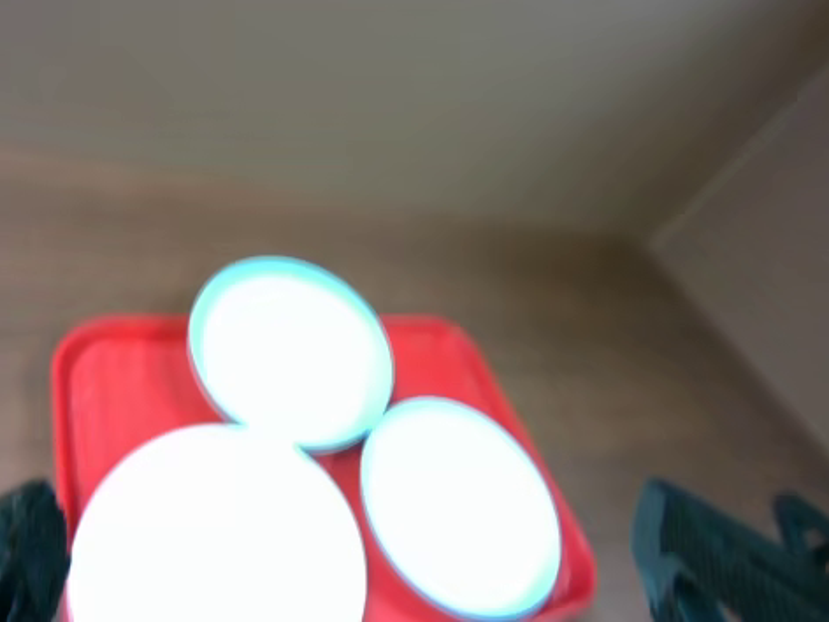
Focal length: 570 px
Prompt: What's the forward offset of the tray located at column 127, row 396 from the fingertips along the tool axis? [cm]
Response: 28.2cm

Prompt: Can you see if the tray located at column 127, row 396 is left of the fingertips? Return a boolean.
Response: true

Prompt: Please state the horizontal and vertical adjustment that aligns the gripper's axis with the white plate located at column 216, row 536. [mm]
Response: left: 89mm, down: 236mm

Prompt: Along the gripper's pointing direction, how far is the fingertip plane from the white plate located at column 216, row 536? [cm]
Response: 20.6cm

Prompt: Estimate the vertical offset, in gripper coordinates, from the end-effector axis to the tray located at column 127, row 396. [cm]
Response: down: 17.4cm

